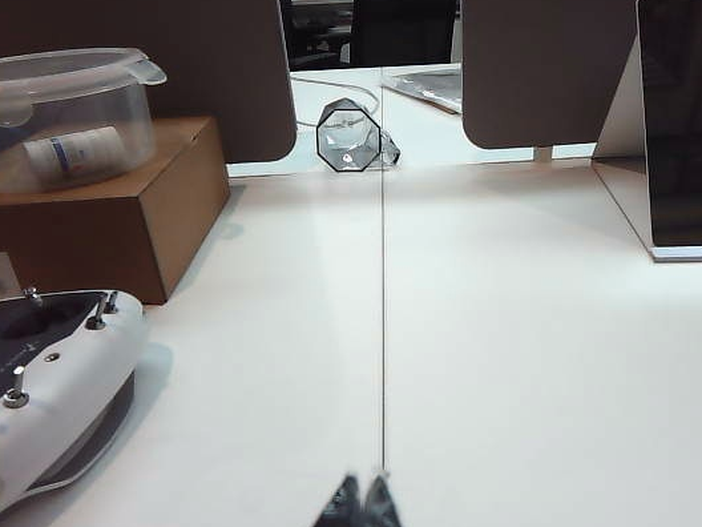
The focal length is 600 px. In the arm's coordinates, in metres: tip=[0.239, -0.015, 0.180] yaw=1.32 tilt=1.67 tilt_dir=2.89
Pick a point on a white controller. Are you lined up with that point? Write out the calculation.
White controller: at (48, 391)
Going straight down, the gripper lands: below the image
Error right in the image ≈ -0.181 m
Error up in the image ≈ 0.176 m
Image right, in the arm's axes = (cos(yaw), sin(yaw)) = (cos(1.32), sin(1.32)) = (0.248, 0.969)
Image up, in the arm's axes = (-sin(yaw), cos(yaw)) = (-0.969, 0.248)
Move = error right × image right + error up × image up = -0.181 × (0.248, 0.969) + 0.176 × (-0.969, 0.248) = (-0.215, -0.132) m
Target = tip + move = (0.239, -0.015) + (-0.215, -0.132) = (0.024, -0.147) m
Distance to move = √((-0.215)² + (-0.132)²) = 0.252 m
Lined up (within 0.02 m)? 0.252 ≥ 0.02, so no
